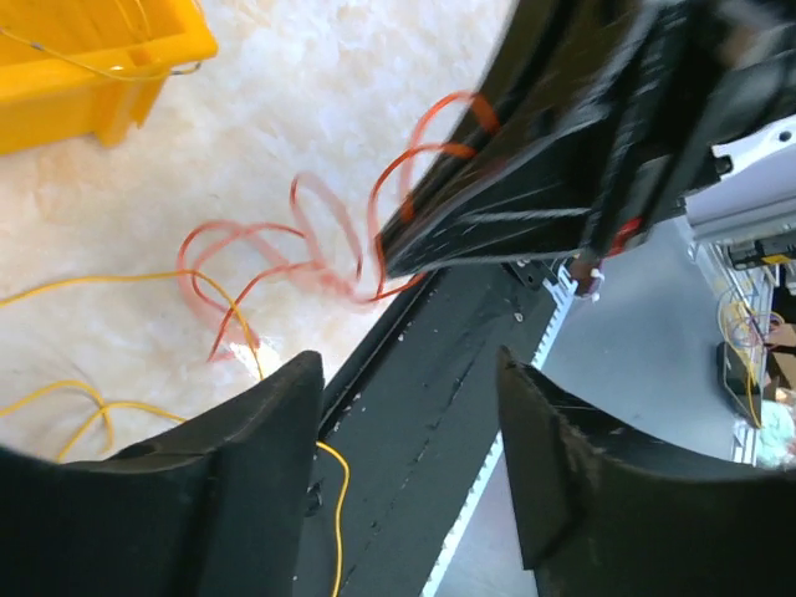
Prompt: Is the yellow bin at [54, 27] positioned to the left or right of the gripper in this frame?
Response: left

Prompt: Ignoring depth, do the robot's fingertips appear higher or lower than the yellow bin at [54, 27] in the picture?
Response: lower

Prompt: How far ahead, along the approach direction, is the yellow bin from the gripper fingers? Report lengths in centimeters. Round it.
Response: 17

